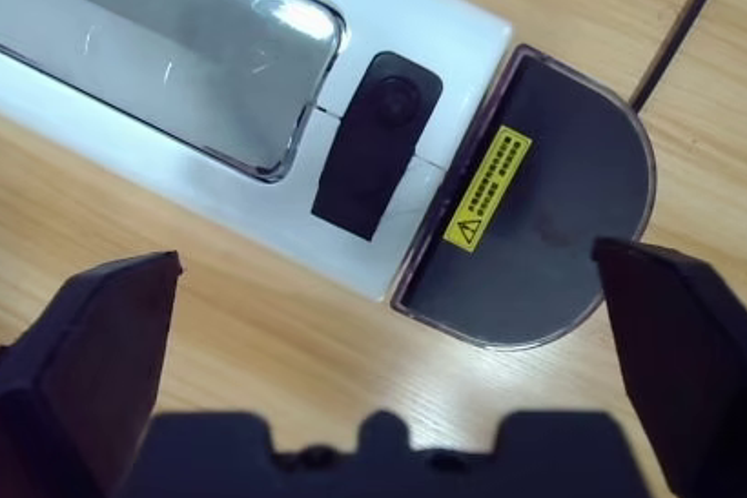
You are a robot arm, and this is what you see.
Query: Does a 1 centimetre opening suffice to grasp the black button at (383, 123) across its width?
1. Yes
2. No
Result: 2.
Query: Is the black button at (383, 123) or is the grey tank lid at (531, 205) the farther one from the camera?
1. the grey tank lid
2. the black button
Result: 1.
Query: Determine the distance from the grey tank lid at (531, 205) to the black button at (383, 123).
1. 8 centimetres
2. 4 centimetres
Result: 1.
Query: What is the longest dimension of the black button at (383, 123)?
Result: 5 centimetres
